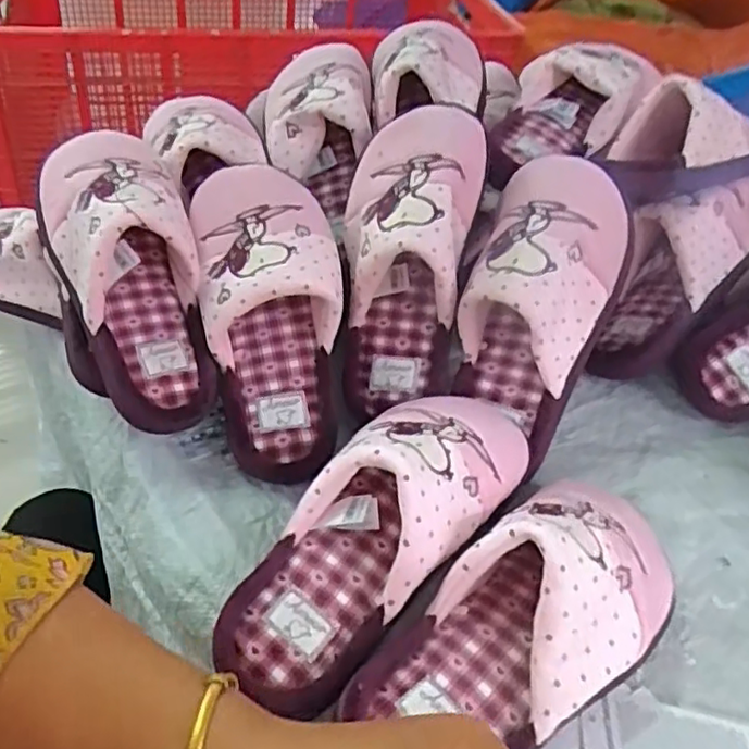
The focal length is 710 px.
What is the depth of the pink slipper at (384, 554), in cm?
41.4
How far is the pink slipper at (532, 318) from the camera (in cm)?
50.1
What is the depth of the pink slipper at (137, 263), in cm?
49.8
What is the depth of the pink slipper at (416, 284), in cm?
52.7
